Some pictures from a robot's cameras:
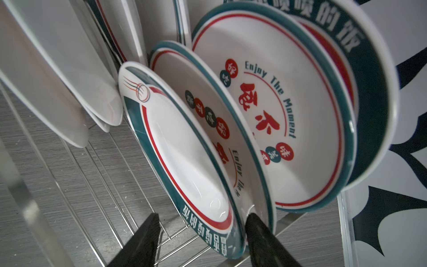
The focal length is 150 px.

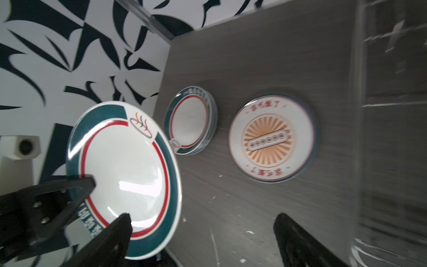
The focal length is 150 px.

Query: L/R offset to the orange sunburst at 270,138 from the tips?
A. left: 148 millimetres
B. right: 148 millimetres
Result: B
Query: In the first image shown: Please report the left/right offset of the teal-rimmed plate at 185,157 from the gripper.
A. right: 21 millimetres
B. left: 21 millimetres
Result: B
